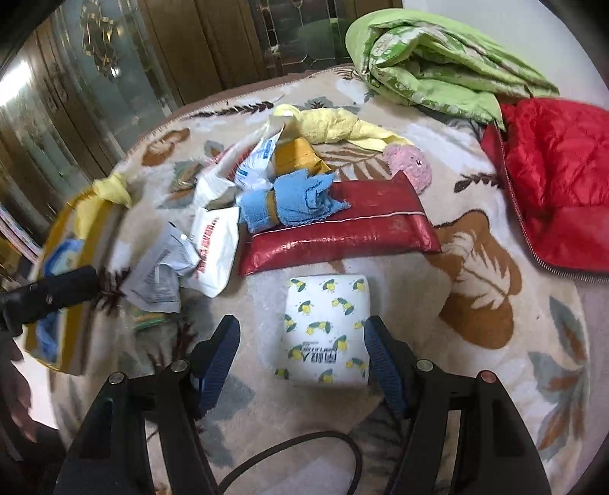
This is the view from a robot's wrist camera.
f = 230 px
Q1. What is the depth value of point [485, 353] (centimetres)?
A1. Roughly 12.7 centimetres.

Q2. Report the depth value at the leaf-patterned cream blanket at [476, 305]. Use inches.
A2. Roughly 5.8 inches.

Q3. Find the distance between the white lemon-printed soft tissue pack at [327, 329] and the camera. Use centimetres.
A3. Roughly 13.4 centimetres.

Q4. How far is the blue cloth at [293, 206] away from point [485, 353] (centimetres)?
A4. Roughly 18.6 centimetres.

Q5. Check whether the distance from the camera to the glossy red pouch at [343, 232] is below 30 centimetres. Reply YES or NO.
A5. YES.

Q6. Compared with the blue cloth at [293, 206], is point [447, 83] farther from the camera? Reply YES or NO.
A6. YES.

